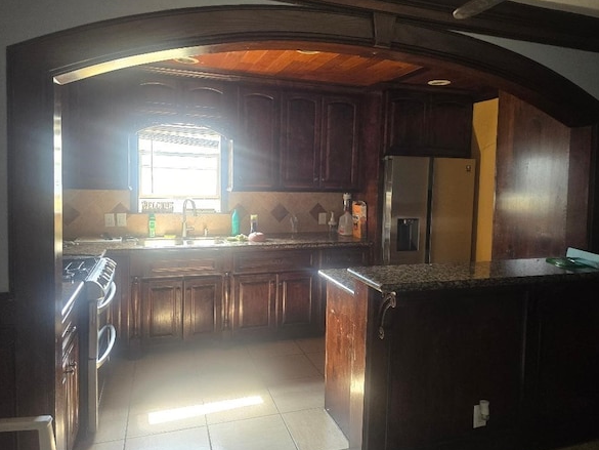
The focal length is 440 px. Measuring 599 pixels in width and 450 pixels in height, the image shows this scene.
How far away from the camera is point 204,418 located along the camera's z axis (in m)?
2.69

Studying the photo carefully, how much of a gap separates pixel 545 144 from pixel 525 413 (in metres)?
1.62

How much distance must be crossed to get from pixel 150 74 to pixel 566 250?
3.38m

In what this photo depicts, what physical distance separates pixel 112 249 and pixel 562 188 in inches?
124

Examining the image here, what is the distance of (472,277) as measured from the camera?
2.10 metres

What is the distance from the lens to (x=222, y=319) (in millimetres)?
3785

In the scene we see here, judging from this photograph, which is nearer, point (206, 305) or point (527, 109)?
point (527, 109)

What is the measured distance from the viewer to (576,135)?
260 centimetres

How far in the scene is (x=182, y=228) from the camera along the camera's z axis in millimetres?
4069

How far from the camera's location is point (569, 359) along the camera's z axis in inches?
94.0

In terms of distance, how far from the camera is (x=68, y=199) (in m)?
3.79

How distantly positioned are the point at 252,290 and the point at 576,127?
271cm

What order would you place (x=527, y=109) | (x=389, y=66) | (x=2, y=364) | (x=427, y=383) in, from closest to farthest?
(x=2, y=364) → (x=427, y=383) → (x=527, y=109) → (x=389, y=66)

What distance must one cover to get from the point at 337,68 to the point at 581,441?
3.06m

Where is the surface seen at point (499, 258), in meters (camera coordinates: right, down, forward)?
(1.43, 0.24, 3.10)

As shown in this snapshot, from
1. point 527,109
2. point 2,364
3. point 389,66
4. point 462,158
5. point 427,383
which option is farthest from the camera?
point 462,158

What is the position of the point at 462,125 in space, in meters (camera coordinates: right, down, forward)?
(1.65, -1.01, 4.36)

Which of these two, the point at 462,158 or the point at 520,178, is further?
the point at 462,158

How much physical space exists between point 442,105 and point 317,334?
2558mm

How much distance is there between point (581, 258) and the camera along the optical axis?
239 cm

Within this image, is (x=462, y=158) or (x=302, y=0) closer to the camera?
(x=302, y=0)

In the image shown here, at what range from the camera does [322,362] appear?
355cm

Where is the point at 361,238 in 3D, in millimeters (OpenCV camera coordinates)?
(620, 132, 4314)
